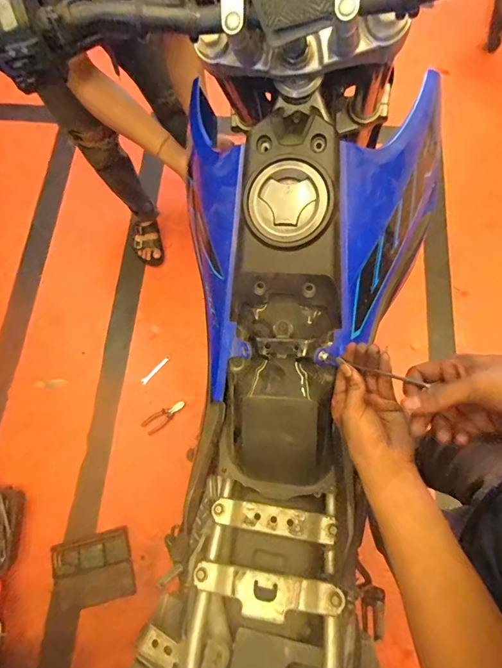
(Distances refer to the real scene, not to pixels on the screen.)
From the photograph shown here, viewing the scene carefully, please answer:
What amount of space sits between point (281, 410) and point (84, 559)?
1.147 meters

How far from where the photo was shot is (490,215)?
1556 millimetres

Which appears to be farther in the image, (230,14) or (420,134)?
(420,134)

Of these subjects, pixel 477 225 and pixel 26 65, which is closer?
pixel 26 65

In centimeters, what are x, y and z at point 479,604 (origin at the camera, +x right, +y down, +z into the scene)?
(19.7, 23.4, 31.5)

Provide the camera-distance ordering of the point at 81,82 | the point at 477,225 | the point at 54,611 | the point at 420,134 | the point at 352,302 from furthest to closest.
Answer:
the point at 477,225 > the point at 54,611 > the point at 81,82 > the point at 420,134 > the point at 352,302

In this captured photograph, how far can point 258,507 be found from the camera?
0.519 meters

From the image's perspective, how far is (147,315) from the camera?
1442mm

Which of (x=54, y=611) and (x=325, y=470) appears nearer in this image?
(x=325, y=470)

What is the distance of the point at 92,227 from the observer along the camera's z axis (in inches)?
63.34

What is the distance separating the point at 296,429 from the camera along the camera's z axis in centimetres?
47.9

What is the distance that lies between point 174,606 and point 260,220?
58.3 cm

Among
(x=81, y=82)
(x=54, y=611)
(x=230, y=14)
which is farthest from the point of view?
(x=54, y=611)

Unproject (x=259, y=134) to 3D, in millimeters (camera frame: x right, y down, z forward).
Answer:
(10, -226, 412)

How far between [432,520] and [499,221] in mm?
1613

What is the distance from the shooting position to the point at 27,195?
63.67 inches

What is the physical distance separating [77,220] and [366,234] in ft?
4.848

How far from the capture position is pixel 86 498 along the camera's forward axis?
128.1 cm

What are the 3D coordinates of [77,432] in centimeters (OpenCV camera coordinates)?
(-62.9, 35.8, 132.7)

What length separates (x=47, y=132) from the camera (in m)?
1.697

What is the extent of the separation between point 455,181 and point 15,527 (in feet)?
7.161

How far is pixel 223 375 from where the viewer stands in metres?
0.509

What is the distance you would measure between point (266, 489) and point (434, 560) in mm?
248
